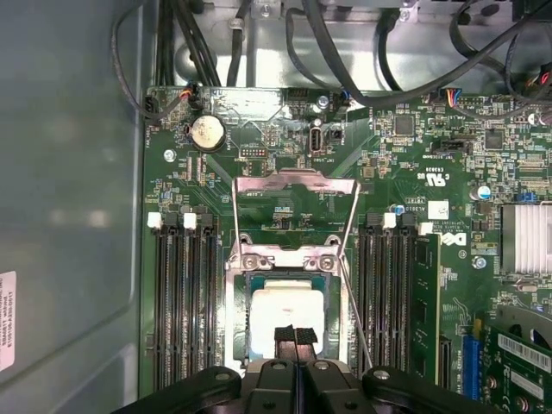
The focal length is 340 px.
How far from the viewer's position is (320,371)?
111mm

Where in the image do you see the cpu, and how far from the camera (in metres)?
[278,312], 0.205 metres

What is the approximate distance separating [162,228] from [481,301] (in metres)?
0.205

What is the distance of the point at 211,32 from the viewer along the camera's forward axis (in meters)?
0.233

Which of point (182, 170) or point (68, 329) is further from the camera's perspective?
point (182, 170)

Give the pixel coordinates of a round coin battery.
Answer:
[208,133]

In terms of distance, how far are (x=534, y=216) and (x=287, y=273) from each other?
156mm

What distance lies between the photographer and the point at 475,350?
0.205m

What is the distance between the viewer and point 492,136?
0.711ft

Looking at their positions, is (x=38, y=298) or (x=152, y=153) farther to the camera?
(x=152, y=153)

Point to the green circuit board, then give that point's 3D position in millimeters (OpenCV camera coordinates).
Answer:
(259, 116), at (-11, -59, 215)

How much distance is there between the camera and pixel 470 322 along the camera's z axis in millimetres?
215

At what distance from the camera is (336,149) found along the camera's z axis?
216 mm

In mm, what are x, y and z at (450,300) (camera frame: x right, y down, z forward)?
(111, 57, 215)

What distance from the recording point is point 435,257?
0.605 ft

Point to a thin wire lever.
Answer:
(358, 324)

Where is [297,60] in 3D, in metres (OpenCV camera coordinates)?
(0.015, -0.100, 0.225)

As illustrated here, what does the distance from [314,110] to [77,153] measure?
0.136 metres

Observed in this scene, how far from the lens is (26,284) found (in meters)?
0.115

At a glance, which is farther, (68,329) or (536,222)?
(536,222)

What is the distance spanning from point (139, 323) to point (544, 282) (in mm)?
259
